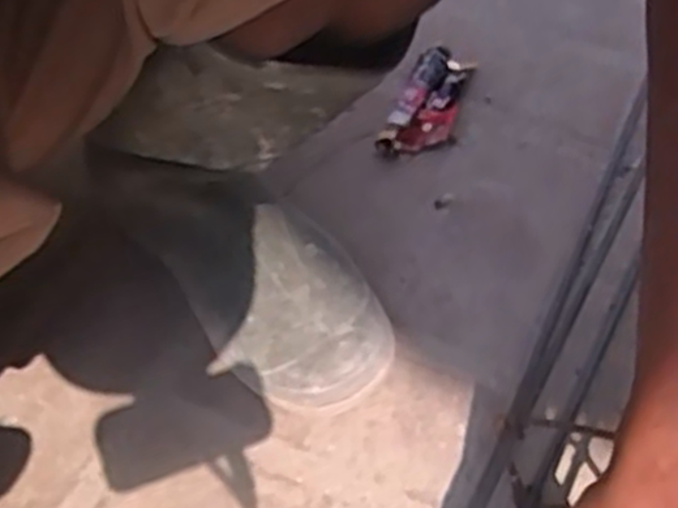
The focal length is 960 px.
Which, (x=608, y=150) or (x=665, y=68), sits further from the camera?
(x=608, y=150)

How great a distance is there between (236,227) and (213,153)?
0.304 feet

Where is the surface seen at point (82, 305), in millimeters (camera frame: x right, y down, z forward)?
(-168, 34, 639)

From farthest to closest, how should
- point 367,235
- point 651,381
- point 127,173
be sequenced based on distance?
point 367,235 → point 127,173 → point 651,381

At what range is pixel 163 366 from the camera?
611mm

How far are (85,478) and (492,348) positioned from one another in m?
0.260

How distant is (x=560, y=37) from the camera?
771mm

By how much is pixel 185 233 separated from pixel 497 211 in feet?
0.739

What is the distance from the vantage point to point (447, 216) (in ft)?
2.204

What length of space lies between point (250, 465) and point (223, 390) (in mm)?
55

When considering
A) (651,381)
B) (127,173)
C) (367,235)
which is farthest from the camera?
(367,235)

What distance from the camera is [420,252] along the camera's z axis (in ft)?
2.160

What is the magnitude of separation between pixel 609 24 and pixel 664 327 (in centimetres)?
50.8

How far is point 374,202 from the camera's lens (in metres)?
0.681

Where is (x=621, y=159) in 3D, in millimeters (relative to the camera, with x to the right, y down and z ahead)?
(208, -70, 699)

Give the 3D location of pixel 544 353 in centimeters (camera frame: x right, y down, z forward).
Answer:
(13.2, 6.4, 60.7)

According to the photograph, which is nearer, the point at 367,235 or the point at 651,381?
the point at 651,381

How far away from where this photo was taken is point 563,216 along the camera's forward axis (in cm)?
67.2

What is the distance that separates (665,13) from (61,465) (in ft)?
1.353

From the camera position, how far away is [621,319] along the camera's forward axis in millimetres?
613

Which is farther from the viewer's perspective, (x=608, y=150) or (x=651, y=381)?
(x=608, y=150)

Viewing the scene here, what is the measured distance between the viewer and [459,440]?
0.574 m

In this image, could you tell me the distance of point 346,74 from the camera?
39.8 centimetres
